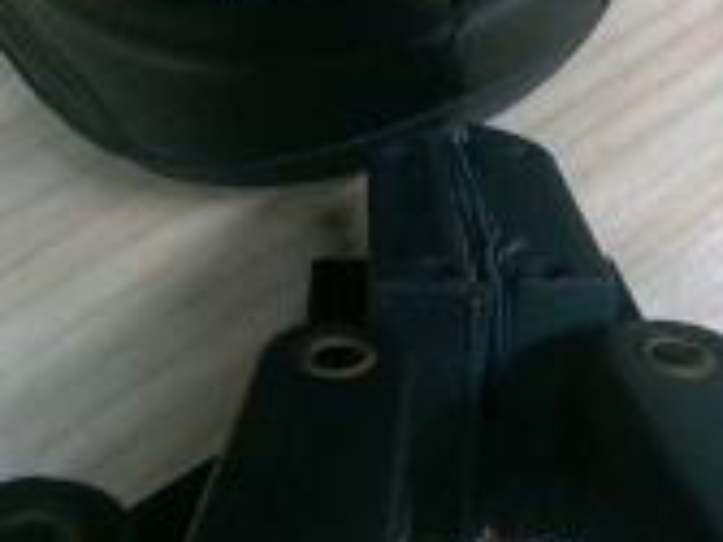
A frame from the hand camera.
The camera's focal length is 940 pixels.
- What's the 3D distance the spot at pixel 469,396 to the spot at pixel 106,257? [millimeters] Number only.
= 55
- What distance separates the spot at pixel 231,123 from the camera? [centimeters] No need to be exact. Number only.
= 9
